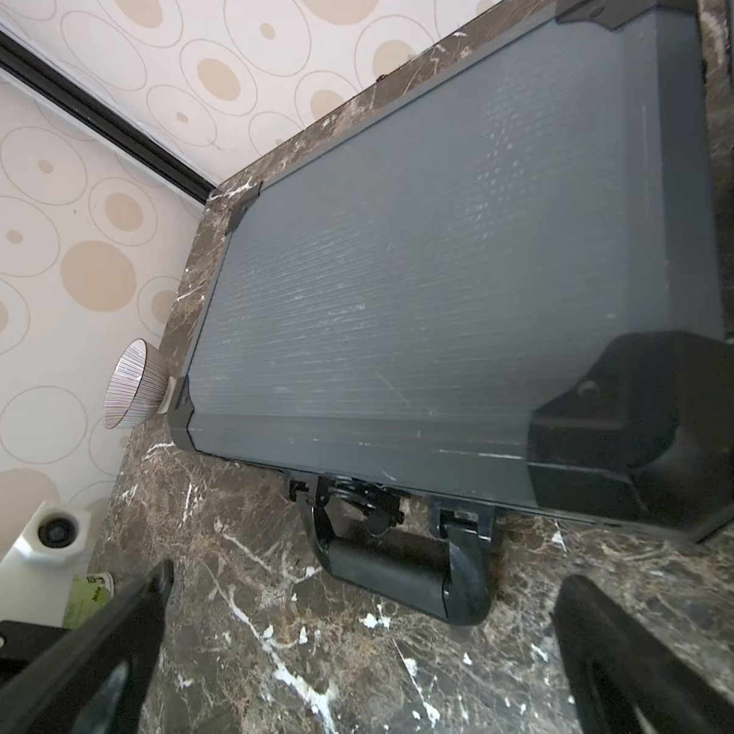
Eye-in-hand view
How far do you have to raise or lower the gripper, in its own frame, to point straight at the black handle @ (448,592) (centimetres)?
10.6 cm down
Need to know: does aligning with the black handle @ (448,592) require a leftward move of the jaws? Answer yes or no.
No
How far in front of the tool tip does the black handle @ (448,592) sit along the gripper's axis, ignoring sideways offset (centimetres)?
7.9 cm
